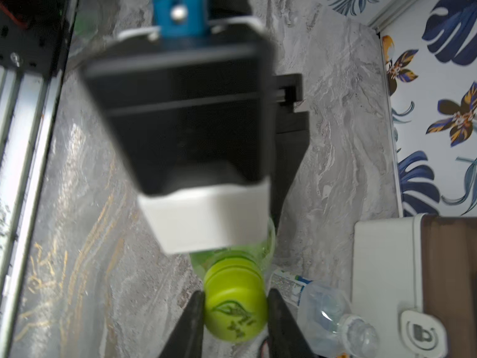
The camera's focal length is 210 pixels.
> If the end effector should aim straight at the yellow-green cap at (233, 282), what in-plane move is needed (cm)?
0.2 centimeters left; 1.6 centimeters up
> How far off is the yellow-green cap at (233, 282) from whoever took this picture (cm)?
8.5 centimeters
